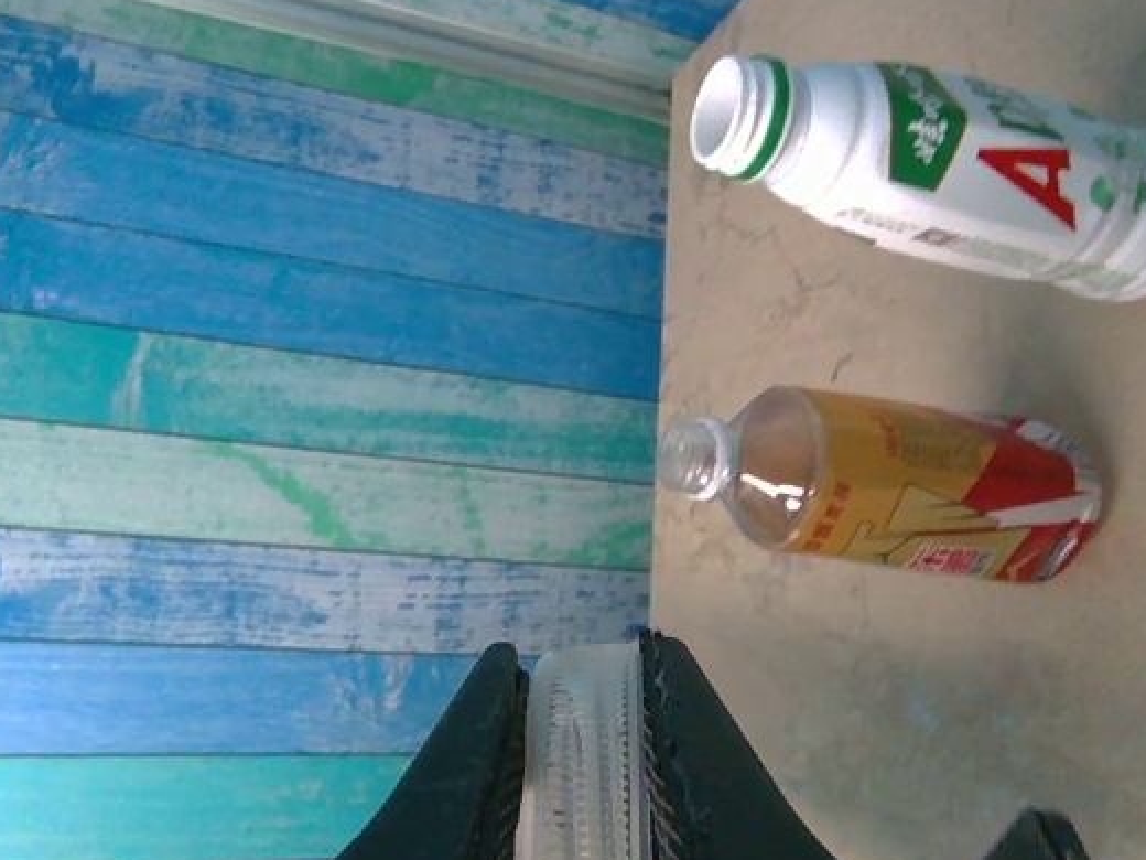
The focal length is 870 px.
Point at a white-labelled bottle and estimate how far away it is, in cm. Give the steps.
Position in the image: (957, 170)
Edges: (932, 261), (977, 81)
Apparent size = sqrt((977 - 932)^2 + (261 - 81)^2) = 186 px
Real size: about 6.2 cm
Depth = focal length * real size / apparent size = 870 * 6.2 / 186 = 29.0 cm
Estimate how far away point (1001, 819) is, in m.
0.379
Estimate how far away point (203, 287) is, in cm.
70.9
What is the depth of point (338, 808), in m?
0.685
